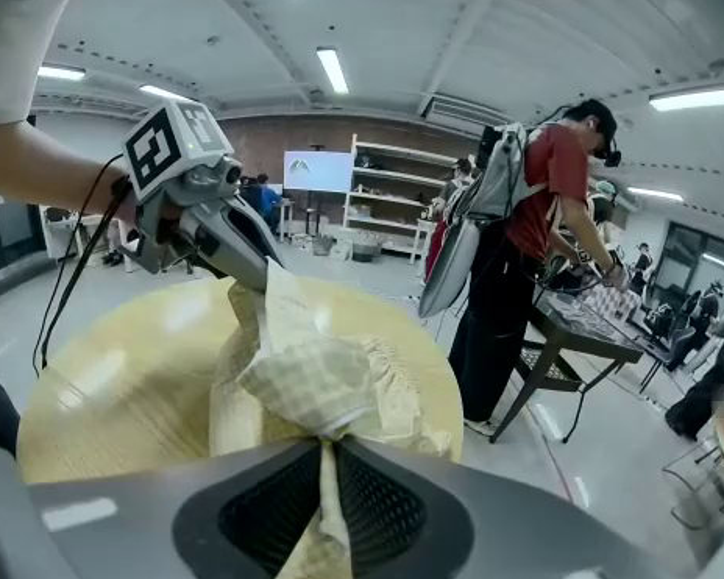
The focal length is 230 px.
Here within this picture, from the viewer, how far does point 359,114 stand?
4.100 m

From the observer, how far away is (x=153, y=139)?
13.6 cm

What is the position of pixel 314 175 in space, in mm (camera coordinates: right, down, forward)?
(-842, -2141, 4201)

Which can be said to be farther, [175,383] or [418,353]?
[418,353]

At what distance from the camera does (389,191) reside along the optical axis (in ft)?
14.380

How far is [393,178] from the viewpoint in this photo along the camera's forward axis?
14.029 ft

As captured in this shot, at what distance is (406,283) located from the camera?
3.196 meters

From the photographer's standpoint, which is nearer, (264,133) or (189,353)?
(189,353)

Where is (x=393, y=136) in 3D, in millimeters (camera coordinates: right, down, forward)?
(666, -2978, 4301)

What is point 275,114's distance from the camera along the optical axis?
13.456 feet

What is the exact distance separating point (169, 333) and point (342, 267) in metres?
3.148

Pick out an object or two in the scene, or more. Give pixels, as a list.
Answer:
- checked fabric (320,387)

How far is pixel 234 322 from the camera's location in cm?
34.8

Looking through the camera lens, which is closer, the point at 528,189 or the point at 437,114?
the point at 528,189

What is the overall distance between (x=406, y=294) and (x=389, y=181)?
2.554 meters

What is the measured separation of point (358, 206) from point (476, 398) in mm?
4074

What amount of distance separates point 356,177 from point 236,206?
4597 mm

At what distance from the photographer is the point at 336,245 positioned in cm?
416.3
